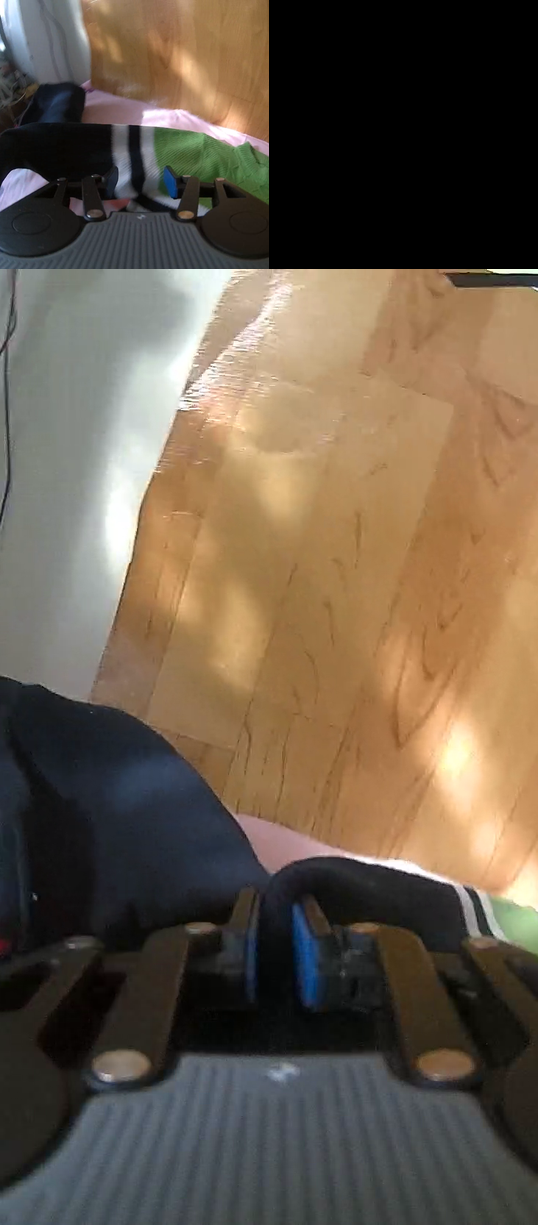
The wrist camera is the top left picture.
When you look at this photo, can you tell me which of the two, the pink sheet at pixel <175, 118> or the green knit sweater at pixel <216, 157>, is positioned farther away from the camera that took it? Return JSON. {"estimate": "pink sheet"}
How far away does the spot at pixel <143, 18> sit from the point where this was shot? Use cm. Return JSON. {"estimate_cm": 28.2}
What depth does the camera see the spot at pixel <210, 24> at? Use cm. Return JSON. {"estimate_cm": 21.6}
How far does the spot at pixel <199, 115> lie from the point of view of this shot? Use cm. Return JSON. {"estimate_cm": 34.4}
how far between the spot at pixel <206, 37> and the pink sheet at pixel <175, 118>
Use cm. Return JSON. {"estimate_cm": 19.7}
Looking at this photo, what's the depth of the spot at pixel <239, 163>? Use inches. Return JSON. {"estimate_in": 7.8}
